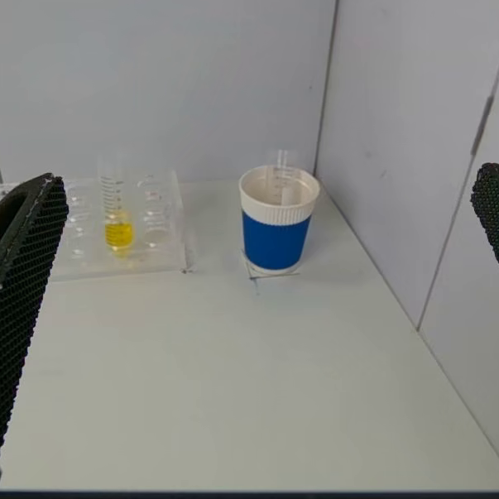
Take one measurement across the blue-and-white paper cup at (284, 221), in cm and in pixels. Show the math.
Actual span ≈ 6.3 cm
Edges: (242, 217), (309, 224)
Span in pixels = √((309 - 242)² + (224 - 217)²) = 67 px
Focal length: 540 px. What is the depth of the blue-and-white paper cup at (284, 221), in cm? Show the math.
Depth = focal length × actual span / span in pixels = 540 × 6.3 / 67 = 50.8 cm
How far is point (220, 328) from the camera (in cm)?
47.6
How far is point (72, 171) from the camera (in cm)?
65.6
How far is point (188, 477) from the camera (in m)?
0.362
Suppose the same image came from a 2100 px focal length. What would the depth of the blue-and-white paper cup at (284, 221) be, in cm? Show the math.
Depth = focal length × actual span / span in pixels = 2100 × 6.3 / 67 = 197.5 cm
